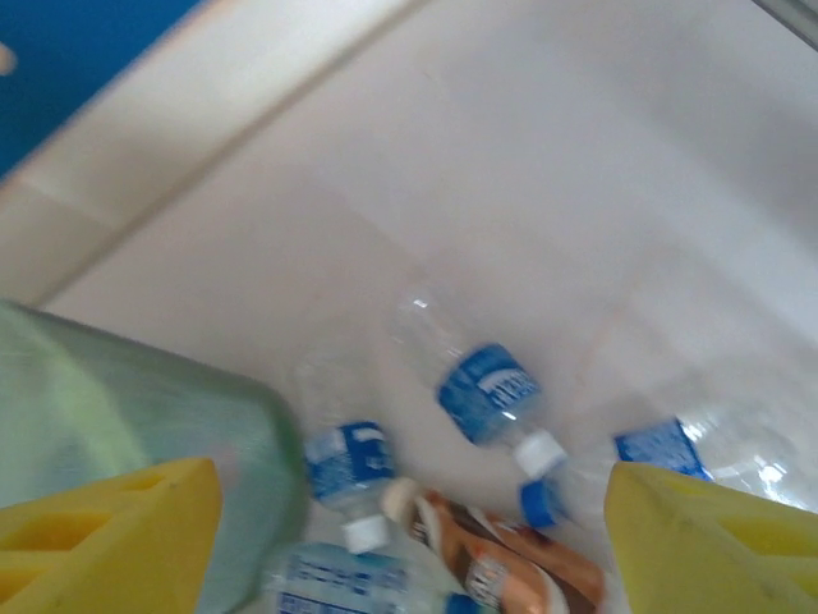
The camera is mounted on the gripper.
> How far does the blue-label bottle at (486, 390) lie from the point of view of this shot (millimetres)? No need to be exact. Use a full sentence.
Seen from the camera, the blue-label bottle at (486, 390) lies at a depth of 336 mm.
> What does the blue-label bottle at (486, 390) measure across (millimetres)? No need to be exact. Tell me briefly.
The blue-label bottle at (486, 390) is approximately 60 mm in width.
